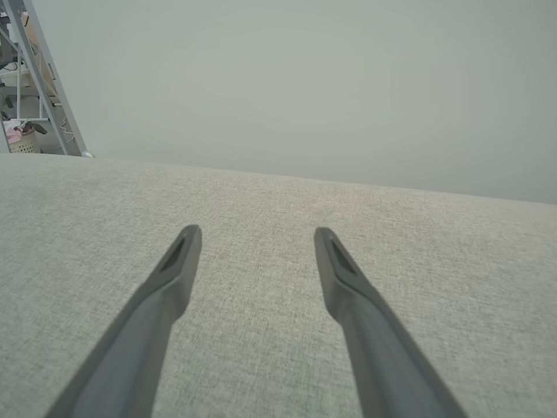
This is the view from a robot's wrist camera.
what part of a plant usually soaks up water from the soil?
the roots
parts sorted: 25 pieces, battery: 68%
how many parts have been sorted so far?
25 pieces have been sorted.
Find the distance between the pale wall @ (340, 86) and the camera.
About 17.5 inches from the camera.
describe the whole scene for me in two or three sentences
two grey gripper fingers reach in from the bottom over a wide, empty, light grey speckled surface. behind it is a plain pale wall. at the far left there's a metal frame with some clutter and a light-coloured basket with holes.
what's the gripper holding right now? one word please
nothing
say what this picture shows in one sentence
an open grey gripper is over a bare, light grey textured surface, with a pale wall behind it and some clutter at the far left.
